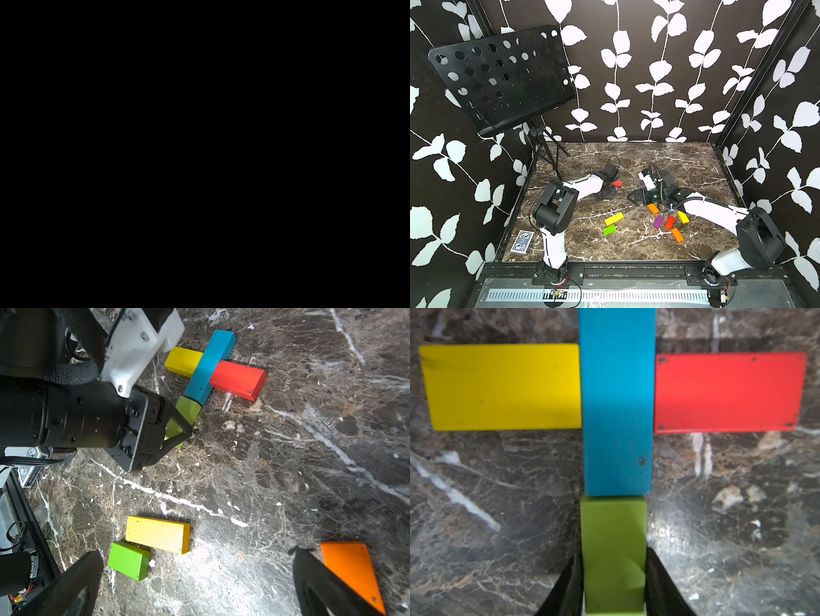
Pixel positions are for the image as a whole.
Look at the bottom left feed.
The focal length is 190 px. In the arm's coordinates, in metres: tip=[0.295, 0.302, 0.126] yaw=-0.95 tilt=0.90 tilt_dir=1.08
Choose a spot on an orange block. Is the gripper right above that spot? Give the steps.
Orange block: at (349, 570)
Going straight down, the gripper lands at: (250, 539)
Gap right in the picture ≈ 0.073 m
Gap up in the picture ≈ -0.014 m
Picture right, in the arm's axes = (cos(yaw), sin(yaw)) = (cos(-0.95), sin(-0.95)) = (0.582, -0.813)
Picture up, in the arm's axes = (-sin(yaw), cos(yaw)) = (0.813, 0.582)
Move = gap right × picture right + gap up × picture up = 0.073 × (0.582, -0.813) + (-0.014) × (0.813, 0.582) = (0.031, -0.067) m
Goal = tip + move = (0.295, 0.302) + (0.031, -0.067) = (0.326, 0.235) m
Distance to move = √(0.031² + (-0.067)²) = 0.074 m
Lined up (within 0.02 m)? 0.074 ≥ 0.02, so no
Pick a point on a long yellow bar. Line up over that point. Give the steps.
Long yellow bar: at (156, 534)
Going straight down, the gripper lands at: (250, 539)
Gap right in the picture ≈ -0.108 m
Gap up in the picture ≈ 0.001 m
Picture right, in the arm's axes = (cos(yaw), sin(yaw)) = (cos(-0.95), sin(-0.95)) = (0.582, -0.813)
Picture up, in the arm's axes = (-sin(yaw), cos(yaw)) = (0.813, 0.582)
Move = gap right × picture right + gap up × picture up = -0.108 × (0.582, -0.813) + 0.001 × (0.813, 0.582) = (-0.062, 0.088) m
Goal = tip + move = (0.295, 0.302) + (-0.062, 0.088) = (0.233, 0.390) m
Distance to move = √((-0.062)² + 0.088²) = 0.108 m
Lined up before moving (within 0.02 m)? 0.108 ≥ 0.02, so no
